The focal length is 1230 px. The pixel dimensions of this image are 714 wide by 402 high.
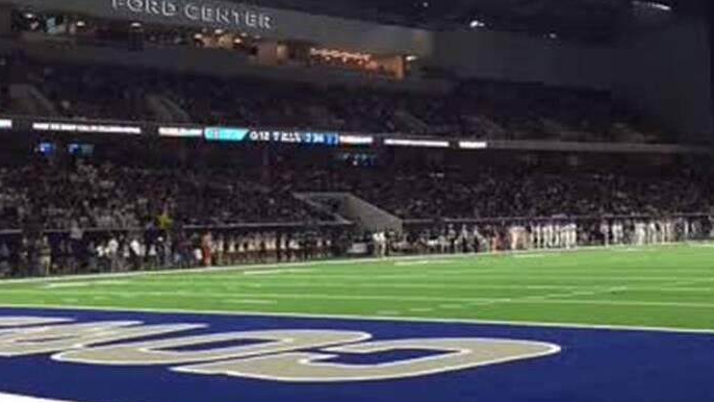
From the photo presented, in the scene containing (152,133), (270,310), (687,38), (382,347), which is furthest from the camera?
(687,38)

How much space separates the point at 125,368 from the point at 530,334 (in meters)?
4.04

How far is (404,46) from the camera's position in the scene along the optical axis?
5122cm

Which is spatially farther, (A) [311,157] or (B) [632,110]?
(B) [632,110]

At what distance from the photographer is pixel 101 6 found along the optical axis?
41.4 meters

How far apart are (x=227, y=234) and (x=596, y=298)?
23.7m

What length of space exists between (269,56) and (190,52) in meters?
3.71

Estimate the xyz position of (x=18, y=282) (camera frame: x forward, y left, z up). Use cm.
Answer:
(2774, 759, -183)

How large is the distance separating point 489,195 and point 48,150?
18594 millimetres

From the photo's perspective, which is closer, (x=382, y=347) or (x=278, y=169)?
(x=382, y=347)

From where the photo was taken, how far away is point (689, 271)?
23493 mm

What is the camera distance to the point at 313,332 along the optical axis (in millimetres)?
12518

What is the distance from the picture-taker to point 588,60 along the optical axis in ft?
214

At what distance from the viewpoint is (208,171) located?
46432 mm

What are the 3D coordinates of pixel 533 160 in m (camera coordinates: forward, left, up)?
(59.30, -8.53, 1.94)

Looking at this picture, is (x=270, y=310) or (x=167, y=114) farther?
(x=167, y=114)

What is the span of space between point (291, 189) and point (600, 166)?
21214mm

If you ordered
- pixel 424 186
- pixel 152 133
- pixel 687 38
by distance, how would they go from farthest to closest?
pixel 687 38 → pixel 424 186 → pixel 152 133

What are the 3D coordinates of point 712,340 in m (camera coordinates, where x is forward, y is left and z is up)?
(10.90, -3.16, -1.23)

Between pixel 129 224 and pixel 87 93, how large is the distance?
716 centimetres

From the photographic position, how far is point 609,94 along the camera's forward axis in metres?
65.6

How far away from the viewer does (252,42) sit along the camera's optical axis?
49.9m

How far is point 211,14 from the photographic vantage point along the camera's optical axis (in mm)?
44363
